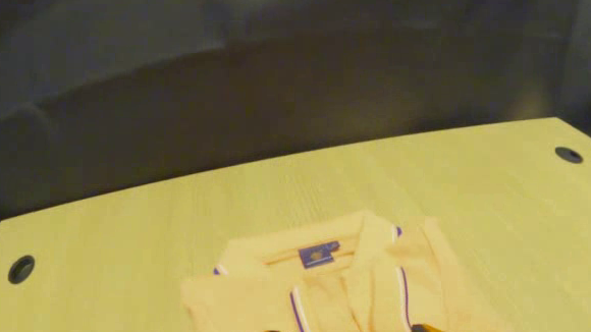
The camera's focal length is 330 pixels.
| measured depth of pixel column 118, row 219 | 0.41 m |
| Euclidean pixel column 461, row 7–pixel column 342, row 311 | 0.51 m |
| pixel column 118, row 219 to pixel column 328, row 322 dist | 0.34 m |
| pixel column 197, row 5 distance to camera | 0.39 m |
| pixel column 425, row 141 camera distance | 0.50 m |
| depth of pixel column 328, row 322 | 0.23 m |
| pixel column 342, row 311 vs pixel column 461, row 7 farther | pixel column 461, row 7 |
